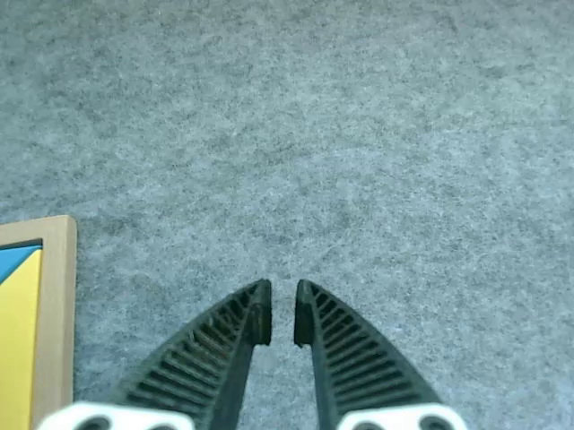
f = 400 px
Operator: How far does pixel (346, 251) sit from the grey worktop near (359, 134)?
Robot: about 64 mm
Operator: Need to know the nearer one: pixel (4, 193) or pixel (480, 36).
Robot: pixel (4, 193)
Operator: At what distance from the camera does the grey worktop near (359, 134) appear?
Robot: about 204 mm
